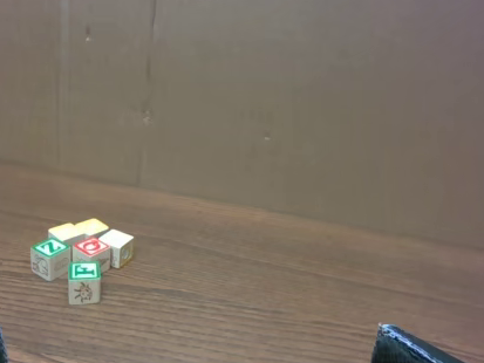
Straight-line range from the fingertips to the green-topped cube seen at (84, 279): 29.4 cm.
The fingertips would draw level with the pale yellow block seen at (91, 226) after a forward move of 33.7 cm.
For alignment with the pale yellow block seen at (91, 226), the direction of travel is left.
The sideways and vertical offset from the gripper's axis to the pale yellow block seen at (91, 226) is 11.7 cm left and 14.4 cm down.
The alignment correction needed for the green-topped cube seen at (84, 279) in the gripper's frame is 10.0 cm left and 14.8 cm down.
